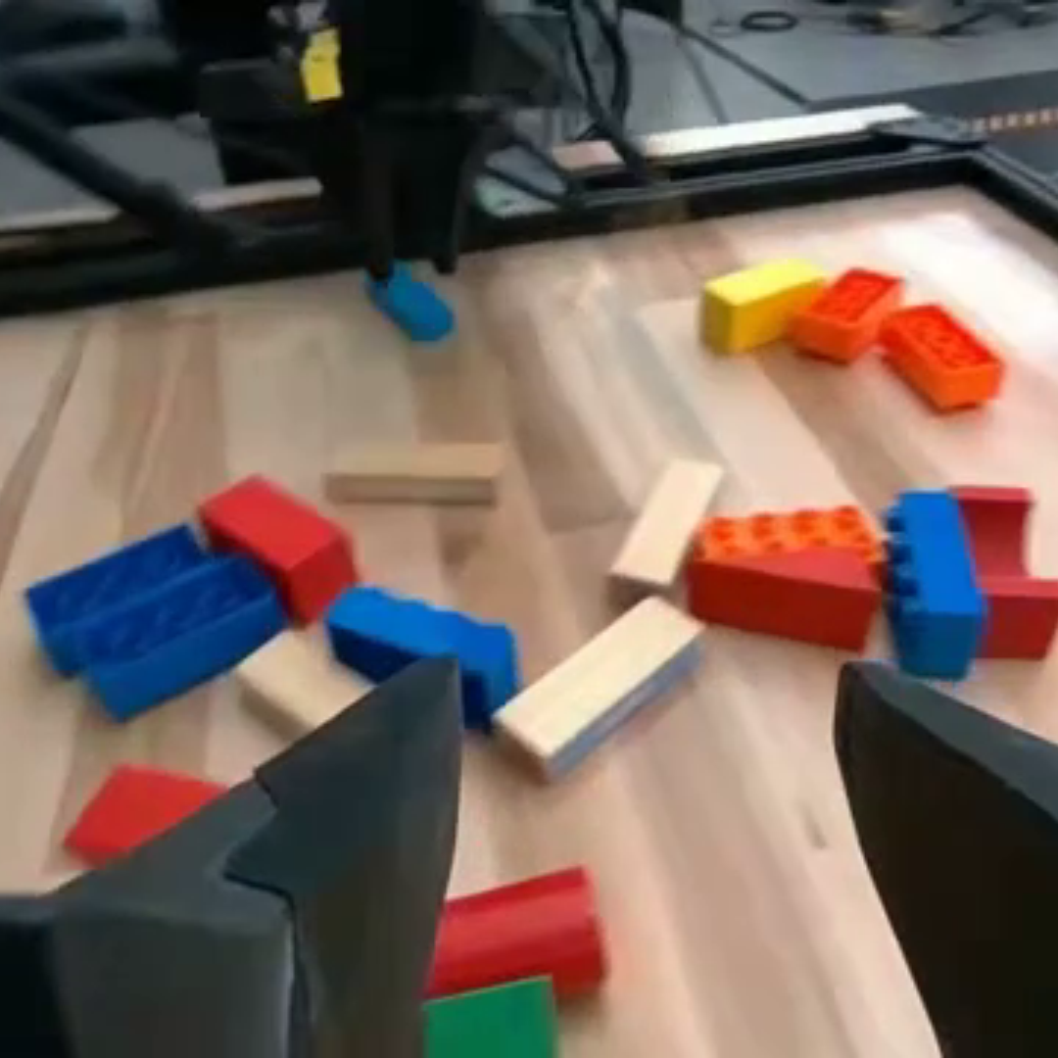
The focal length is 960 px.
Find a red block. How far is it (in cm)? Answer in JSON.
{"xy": [263, 524], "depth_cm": 36.1}
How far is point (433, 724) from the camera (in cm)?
9.0
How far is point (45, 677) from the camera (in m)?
0.347
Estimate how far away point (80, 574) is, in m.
0.356
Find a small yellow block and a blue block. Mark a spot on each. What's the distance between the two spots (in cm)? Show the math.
Small yellow block: pixel (759, 295), depth ≈ 49.1 cm
Blue block: pixel (936, 601), depth ≈ 31.2 cm
Difference across the image ≈ 14.6 cm
Depth difference = 49.1 - 31.2 = 17.9 cm
Straight-line distance = √(difference across the image² + depth difference²) = √(14.6² + 17.9²) = 23.1 cm
